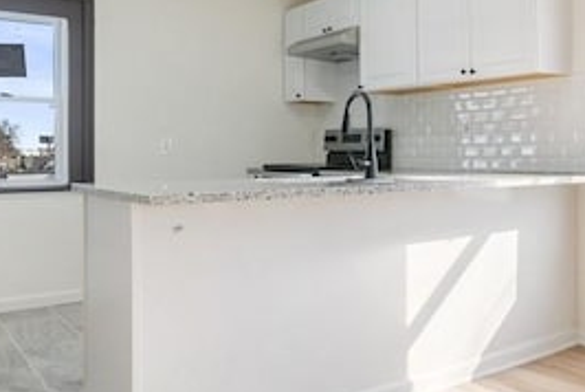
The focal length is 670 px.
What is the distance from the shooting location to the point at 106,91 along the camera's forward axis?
4.94m

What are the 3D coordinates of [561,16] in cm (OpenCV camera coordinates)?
(147, -98, 338)

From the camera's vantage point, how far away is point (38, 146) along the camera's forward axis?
4847mm

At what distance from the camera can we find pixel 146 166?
16.8 ft

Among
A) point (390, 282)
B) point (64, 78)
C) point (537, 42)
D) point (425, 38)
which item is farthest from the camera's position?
point (64, 78)

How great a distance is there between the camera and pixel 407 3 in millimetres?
4142

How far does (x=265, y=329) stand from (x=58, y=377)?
1367 mm

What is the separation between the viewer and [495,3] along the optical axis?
3.49 meters

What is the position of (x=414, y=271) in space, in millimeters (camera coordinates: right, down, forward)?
(534, 318, 2838)

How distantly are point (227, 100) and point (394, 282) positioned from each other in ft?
9.87

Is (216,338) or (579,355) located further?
(579,355)

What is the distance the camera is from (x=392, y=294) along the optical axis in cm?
279

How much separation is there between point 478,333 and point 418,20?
2010 mm

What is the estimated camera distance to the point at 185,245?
2.32 metres

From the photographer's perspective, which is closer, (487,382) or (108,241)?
(108,241)

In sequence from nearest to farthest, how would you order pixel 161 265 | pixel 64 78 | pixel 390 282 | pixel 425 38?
1. pixel 161 265
2. pixel 390 282
3. pixel 425 38
4. pixel 64 78

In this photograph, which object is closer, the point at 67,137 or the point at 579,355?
the point at 579,355

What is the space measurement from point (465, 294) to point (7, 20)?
138 inches

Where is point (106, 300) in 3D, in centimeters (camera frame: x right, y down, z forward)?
(-63, 35, 251)

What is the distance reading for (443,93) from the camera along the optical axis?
4452mm

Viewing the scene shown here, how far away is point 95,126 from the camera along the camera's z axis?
491 cm

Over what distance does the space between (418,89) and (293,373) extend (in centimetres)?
250

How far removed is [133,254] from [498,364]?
184 centimetres
